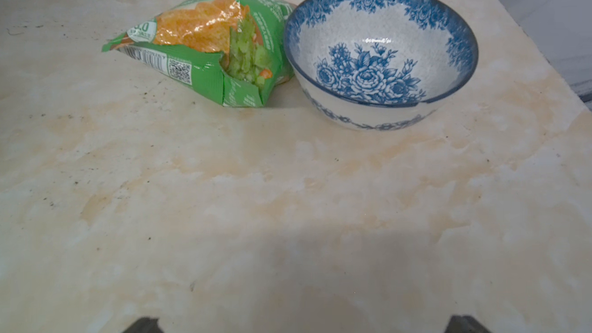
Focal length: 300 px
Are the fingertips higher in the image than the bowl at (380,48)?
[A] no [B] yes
A

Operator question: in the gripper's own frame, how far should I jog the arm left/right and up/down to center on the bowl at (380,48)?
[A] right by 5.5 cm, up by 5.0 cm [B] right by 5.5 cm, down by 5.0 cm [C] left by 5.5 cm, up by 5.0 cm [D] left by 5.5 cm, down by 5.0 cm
A

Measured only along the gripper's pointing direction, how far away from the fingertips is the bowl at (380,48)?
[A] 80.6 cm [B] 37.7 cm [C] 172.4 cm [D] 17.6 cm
D

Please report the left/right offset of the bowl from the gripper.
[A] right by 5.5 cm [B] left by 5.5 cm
A

